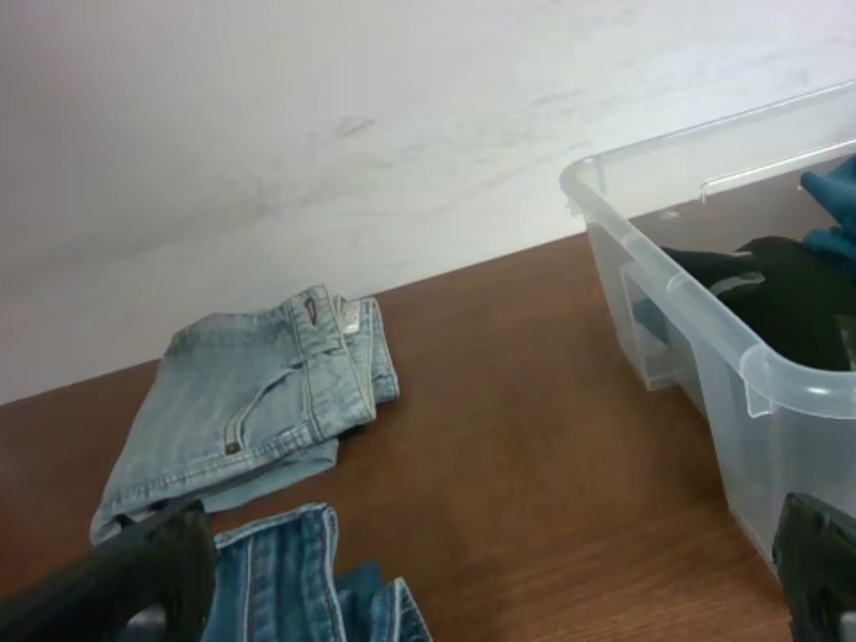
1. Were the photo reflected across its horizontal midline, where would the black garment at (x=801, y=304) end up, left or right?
right
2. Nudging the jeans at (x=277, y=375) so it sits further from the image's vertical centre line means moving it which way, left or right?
left
